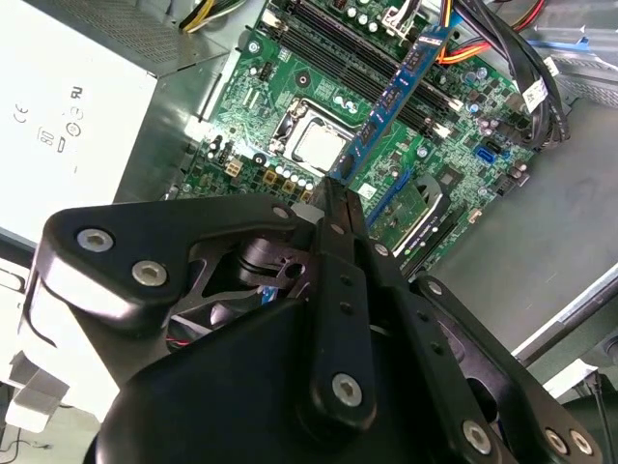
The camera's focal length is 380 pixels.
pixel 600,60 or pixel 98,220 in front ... Pixel 98,220
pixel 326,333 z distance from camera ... 3.0 inches
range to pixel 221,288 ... 4.3 inches
